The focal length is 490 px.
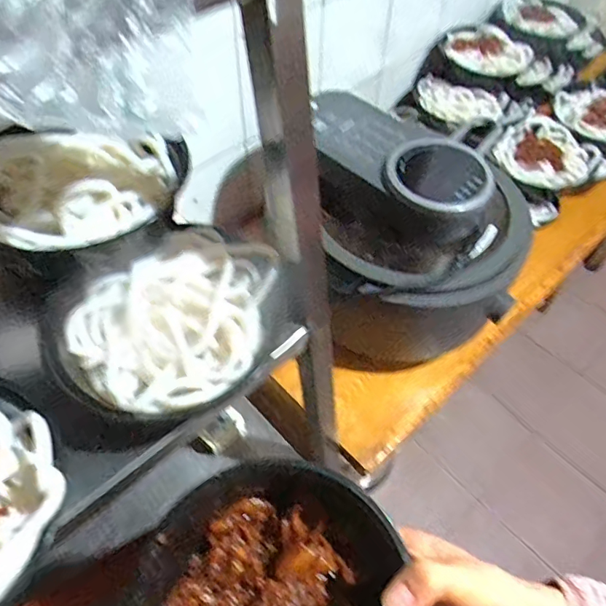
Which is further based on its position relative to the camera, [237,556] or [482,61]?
[482,61]

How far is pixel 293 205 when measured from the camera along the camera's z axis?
0.32m

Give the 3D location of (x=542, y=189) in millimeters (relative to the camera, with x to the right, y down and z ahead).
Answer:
(388, -184, 795)

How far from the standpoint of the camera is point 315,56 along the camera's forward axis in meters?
0.76

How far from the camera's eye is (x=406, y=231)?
0.55 meters

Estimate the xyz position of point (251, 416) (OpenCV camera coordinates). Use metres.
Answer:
(-0.070, 0.156, 0.672)

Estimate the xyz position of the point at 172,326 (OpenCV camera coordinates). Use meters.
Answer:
(-0.096, 0.017, 0.360)

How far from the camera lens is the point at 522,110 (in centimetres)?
93.5

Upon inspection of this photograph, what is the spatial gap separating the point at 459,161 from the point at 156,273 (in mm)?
370

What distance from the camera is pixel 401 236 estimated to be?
55.9 cm

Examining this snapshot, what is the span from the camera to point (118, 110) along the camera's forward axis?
0.18m

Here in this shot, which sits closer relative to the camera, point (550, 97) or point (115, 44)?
point (115, 44)

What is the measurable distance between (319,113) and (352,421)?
40.0cm

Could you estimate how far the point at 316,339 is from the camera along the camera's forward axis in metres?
0.43

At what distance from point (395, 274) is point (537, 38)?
31.29 inches

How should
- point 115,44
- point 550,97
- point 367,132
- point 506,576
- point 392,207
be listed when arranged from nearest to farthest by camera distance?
1. point 115,44
2. point 506,576
3. point 392,207
4. point 367,132
5. point 550,97

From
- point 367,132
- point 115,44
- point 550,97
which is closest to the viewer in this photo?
point 115,44

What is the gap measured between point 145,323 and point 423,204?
1.069 feet

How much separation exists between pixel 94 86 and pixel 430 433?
1.59m

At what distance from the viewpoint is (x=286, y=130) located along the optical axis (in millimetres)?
287

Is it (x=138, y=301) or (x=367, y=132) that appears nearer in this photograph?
(x=138, y=301)

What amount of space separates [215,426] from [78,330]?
1.032 ft

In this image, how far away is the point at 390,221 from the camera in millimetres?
562
